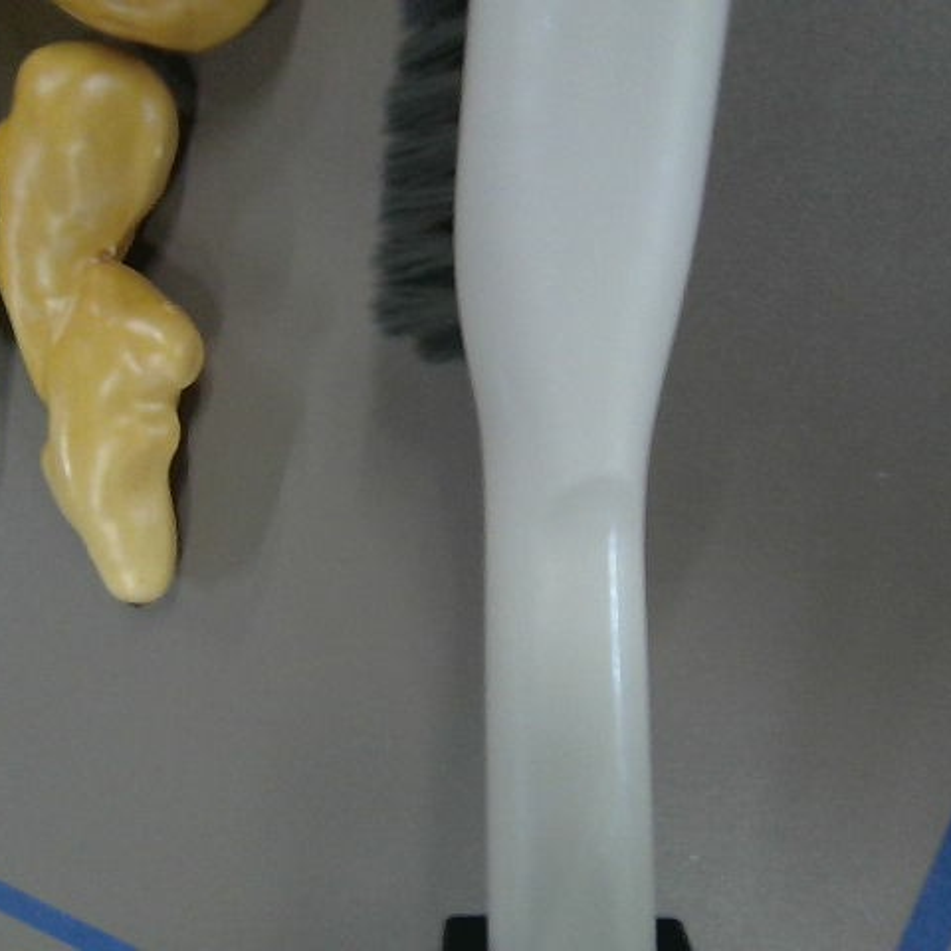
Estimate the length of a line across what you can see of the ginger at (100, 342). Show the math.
Real size ≈ 13.8 cm
Edges: (69, 42), (128, 601)
Apparent size = sqrt((128 - 69)^2 + (601 - 42)^2) = 562 px
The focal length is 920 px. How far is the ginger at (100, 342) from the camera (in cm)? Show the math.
Distance = focal length * real size / apparent size = 920 * 13.8 / 562 = 22.6 cm
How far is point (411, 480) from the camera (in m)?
0.228
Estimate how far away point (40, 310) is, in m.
0.230
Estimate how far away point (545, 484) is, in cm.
11.2
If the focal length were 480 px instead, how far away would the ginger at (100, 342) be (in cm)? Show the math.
Distance = focal length * real size / apparent size = 480 * 13.8 / 562 = 11.8 cm
